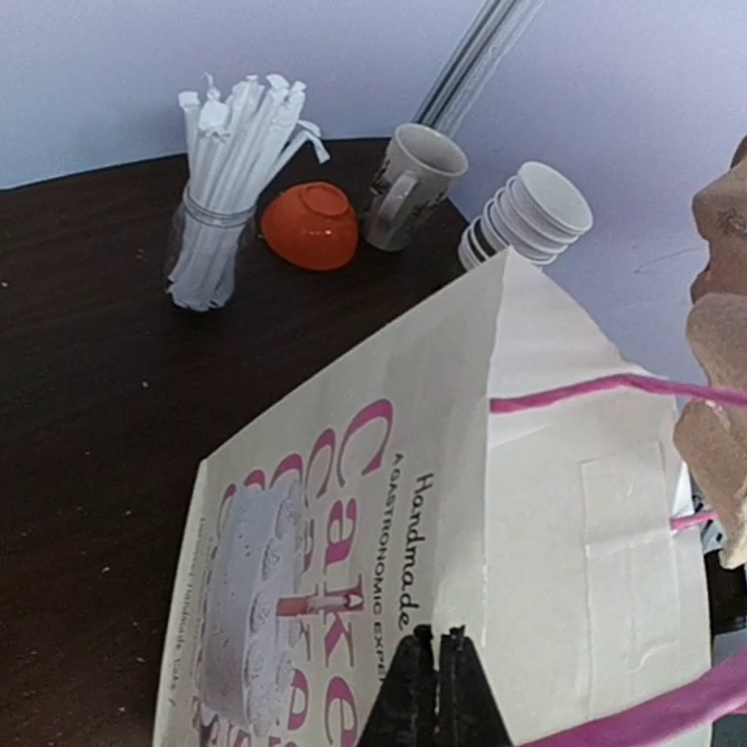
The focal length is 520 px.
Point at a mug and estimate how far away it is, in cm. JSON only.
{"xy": [422, 167], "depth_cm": 51.6}
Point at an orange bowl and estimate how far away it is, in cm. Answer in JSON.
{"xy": [312, 221], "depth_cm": 52.8}
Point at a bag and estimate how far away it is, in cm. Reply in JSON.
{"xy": [377, 494], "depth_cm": 14.5}
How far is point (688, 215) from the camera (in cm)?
57.9
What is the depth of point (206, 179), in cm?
33.8
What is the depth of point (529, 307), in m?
0.164
